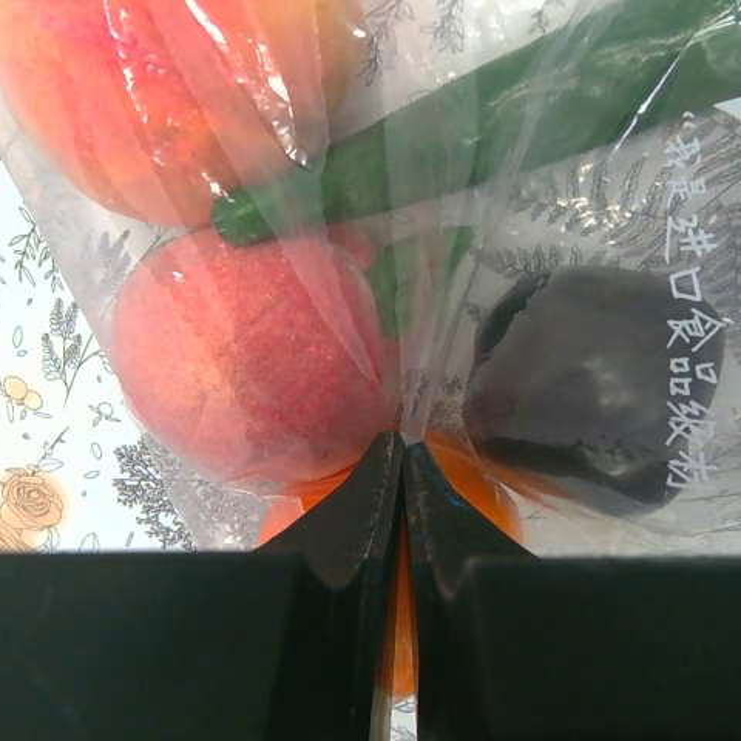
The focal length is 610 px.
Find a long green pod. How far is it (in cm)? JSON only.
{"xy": [641, 62], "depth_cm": 15.0}
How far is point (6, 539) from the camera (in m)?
0.260
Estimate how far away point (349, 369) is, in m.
0.148
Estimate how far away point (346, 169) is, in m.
0.161
